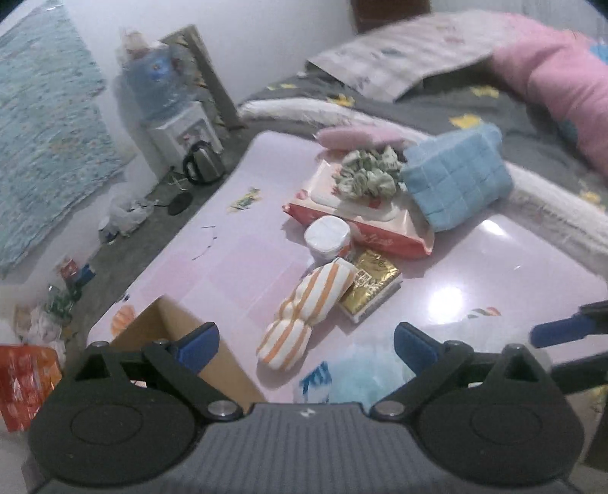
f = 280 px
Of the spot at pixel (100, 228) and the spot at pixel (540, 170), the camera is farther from the spot at pixel (100, 228).
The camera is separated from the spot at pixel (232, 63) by 57.4 inches.
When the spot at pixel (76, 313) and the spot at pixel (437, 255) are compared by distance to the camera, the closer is the spot at pixel (437, 255).
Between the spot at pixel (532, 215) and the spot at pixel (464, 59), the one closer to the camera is the spot at pixel (532, 215).
